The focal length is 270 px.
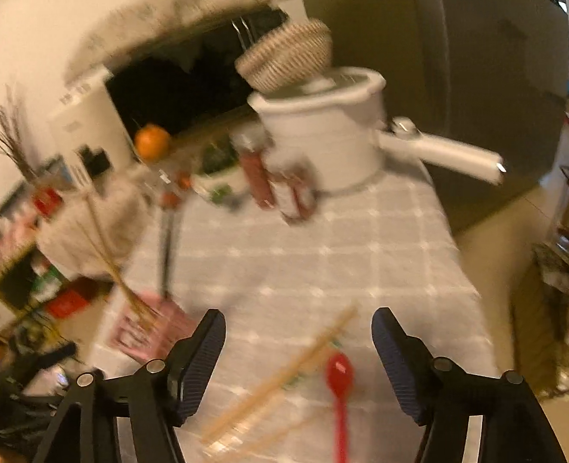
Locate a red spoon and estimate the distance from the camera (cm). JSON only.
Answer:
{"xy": [341, 389], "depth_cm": 22.9}

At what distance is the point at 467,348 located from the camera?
0.697 feet

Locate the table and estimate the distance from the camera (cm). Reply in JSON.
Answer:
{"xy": [384, 243], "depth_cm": 35.2}

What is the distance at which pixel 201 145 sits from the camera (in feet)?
2.046

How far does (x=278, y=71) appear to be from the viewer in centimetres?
36.2

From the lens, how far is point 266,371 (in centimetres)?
26.8

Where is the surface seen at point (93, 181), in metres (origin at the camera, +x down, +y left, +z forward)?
(-0.144, 0.526, 0.583)

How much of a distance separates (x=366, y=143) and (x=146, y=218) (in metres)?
0.595

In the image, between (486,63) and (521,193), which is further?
(521,193)

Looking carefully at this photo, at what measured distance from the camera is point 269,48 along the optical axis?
0.335 meters

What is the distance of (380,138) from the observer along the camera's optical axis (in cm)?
37.6

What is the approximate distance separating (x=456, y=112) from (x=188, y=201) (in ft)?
1.988

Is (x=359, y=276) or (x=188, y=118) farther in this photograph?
(x=188, y=118)

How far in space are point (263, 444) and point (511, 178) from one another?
93.6 cm

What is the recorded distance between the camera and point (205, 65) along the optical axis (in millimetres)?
501

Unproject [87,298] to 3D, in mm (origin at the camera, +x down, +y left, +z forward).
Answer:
(275, 862, 888)

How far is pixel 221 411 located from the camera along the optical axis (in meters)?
0.240

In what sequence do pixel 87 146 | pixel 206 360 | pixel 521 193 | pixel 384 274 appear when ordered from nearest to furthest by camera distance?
pixel 206 360, pixel 384 274, pixel 87 146, pixel 521 193

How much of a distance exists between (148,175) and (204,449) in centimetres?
64.3
